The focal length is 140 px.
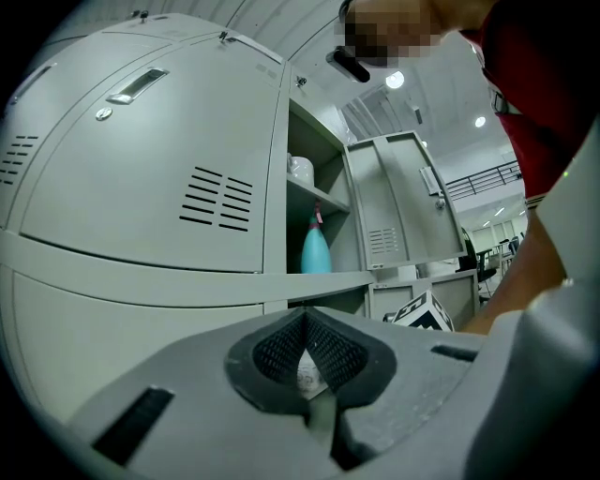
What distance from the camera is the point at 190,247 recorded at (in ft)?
0.338

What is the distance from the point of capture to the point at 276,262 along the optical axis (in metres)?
0.157

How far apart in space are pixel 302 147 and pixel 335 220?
275 millimetres

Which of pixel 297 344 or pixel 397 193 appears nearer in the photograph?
pixel 297 344

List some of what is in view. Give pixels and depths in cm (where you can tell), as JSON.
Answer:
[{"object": "closed locker doors", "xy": [149, 187]}, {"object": "teal bottle", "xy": [316, 248], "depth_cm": 37.0}]

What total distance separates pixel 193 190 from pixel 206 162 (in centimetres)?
3.8

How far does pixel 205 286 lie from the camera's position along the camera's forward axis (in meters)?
0.104

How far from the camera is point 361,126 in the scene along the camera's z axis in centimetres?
334.4

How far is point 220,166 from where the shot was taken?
0.134 meters

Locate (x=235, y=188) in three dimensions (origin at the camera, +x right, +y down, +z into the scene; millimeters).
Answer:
(-71, -55, 142)

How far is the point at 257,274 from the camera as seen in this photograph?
0.456ft

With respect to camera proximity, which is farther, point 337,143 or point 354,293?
point 337,143

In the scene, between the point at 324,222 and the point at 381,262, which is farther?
the point at 324,222

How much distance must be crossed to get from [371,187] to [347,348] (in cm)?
42.5

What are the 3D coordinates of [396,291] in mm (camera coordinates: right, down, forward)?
(220, 120, 281)

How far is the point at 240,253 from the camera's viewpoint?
0.132m

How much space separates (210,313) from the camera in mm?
101

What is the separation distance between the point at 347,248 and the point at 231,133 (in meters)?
0.397
